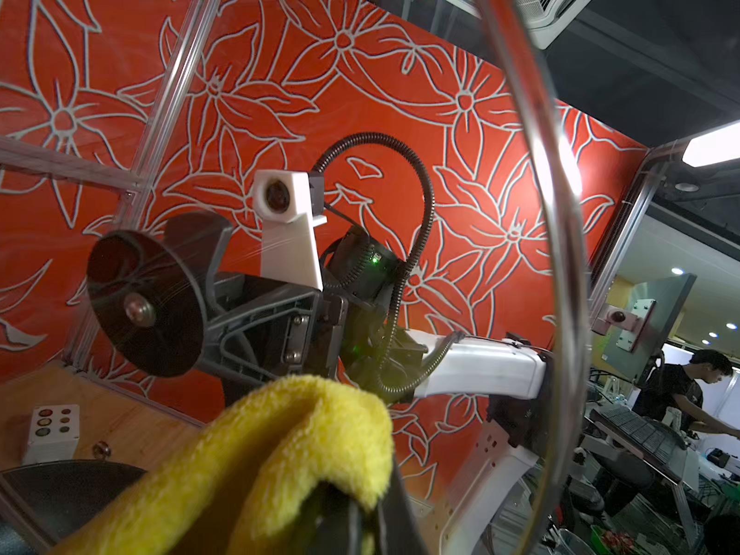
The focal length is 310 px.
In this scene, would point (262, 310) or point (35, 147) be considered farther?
point (35, 147)

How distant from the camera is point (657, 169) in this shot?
65.2 cm

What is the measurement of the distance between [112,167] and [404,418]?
2.653ft

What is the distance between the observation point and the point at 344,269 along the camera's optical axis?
0.288 metres

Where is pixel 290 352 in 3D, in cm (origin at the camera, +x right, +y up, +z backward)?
(-5.2, -4.6, -20.4)

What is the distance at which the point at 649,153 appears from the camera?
2.203 feet

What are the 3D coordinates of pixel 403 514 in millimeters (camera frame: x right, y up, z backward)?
(7, -49, -70)

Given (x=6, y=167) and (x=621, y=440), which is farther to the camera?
(x=621, y=440)

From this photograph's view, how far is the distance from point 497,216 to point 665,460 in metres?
0.508

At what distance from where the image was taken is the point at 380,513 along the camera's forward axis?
7.0 cm

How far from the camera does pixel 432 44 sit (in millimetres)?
661

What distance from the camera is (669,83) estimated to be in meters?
2.230

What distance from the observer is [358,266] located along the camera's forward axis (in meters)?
0.289

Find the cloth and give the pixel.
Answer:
(291, 447)

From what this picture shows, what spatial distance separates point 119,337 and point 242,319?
0.170 feet

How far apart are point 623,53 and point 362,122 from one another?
102.90 inches

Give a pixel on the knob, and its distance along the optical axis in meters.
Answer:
[143,307], 0.128 meters

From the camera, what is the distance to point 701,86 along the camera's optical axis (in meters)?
2.141

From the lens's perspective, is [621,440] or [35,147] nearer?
[35,147]
